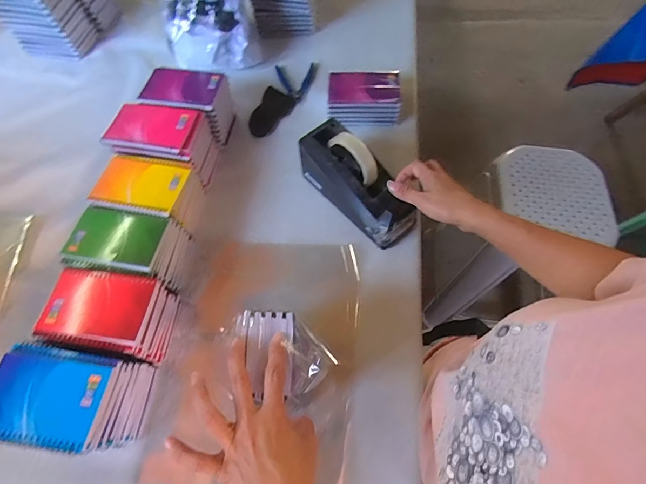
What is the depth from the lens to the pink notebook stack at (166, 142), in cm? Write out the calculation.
Opposite edges: (115, 115), (219, 157)
Real size across the view: about 19.0 cm
Size in pixels = sqrt((219 - 115)^2 + (157 - 115)^2) = 112 px
Focal length: about 350 px
Depth = focal length * real size / size in pixels = 350 * 19.0 / 112 = 59.4 cm
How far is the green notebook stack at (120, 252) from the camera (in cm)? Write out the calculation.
Opposite edges: (72, 230), (193, 259)
Real size across the view: about 18.3 cm
Size in pixels = sqrt((193 - 72)^2 + (259 - 230)^2) = 124 px
Depth = focal length * real size / size in pixels = 350 * 18.3 / 124 = 51.7 cm
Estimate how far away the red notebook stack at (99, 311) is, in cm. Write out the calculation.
Opposite edges: (48, 298), (176, 325)
Real size across the view: about 17.5 cm
Size in pixels = sqrt((176 - 48)^2 + (325 - 298)^2) = 131 px
Depth = focal length * real size / size in pixels = 350 * 17.5 / 131 = 46.8 cm
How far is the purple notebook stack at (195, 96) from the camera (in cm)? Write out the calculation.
Opposite edges: (152, 72), (235, 118)
Real size across the view: about 17.3 cm
Size in pixels = sqrt((235 - 152)^2 + (118 - 72)^2) = 95 px
Depth = focal length * real size / size in pixels = 350 * 17.3 / 95 = 63.7 cm
